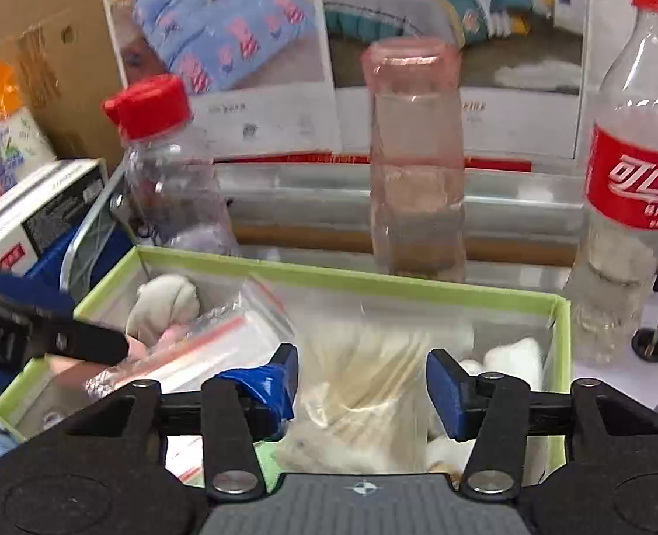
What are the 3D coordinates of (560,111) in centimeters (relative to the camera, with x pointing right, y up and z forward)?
(18.0, 12.1, 29.1)

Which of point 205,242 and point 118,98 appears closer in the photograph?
point 118,98

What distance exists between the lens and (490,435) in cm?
6.9

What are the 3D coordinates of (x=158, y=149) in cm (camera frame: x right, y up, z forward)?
(-11.9, 7.9, 27.6)

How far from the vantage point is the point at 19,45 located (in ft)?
1.267

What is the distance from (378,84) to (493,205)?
0.123 metres

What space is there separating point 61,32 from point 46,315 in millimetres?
400

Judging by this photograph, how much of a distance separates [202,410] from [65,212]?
348 mm

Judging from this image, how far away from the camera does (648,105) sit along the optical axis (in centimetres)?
15.6

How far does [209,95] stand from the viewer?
35.8 centimetres

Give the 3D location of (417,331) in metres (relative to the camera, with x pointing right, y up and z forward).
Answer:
(0.048, -0.035, 0.234)

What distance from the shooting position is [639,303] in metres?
0.228

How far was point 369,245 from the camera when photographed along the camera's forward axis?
0.352 meters

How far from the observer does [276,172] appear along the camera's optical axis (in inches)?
13.25

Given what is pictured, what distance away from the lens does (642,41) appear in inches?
5.82

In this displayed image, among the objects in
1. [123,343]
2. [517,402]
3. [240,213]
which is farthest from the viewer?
[240,213]

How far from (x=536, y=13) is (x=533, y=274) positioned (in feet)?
0.658

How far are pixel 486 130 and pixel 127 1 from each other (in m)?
0.341

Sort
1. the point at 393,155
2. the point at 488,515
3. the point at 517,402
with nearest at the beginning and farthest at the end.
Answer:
the point at 488,515 → the point at 517,402 → the point at 393,155

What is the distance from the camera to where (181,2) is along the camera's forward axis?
0.306 m

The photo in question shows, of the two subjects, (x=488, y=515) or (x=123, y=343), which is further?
(x=123, y=343)

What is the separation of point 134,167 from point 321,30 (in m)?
0.175

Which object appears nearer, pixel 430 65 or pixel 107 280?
pixel 430 65
